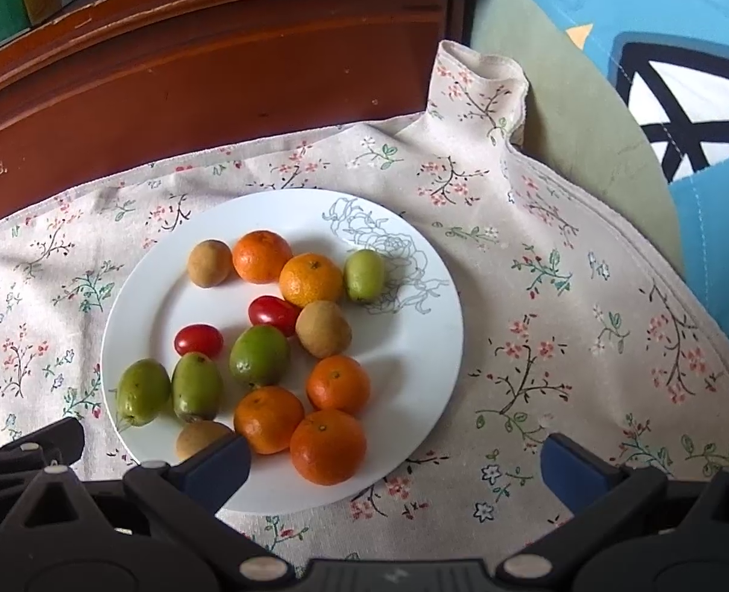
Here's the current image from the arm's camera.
Find the distance between the white plate at [432, 349] and pixel [252, 291]. No need to be exact.
11 cm

For this image, determine the depth of the white plate at [432, 349]. No need to be exact.
23 cm

How far is pixel [252, 291] from where the picture was taken? No need to be exact.
26 cm

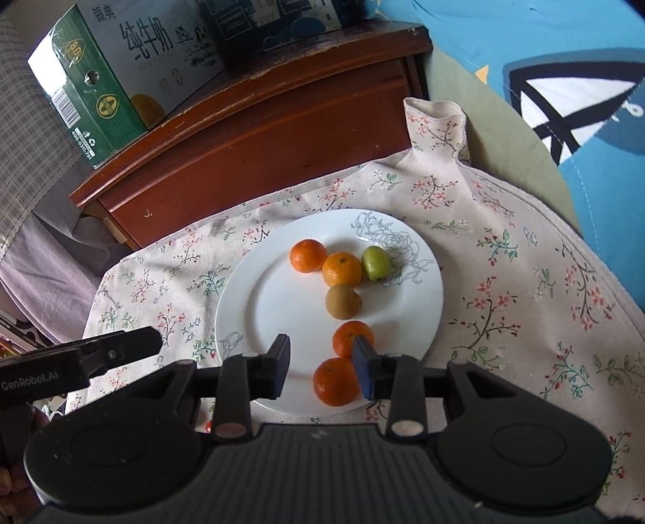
Find the distance between the white plate at [257, 306] and the brown kiwi at [343, 301]. No need to be exact.
9 cm

For this image, determine the depth of the brown kiwi at [343, 301]. No need to be exact.
23 cm

How far is pixel [576, 270] from where the picture was taken? No need to be exact.
13 cm

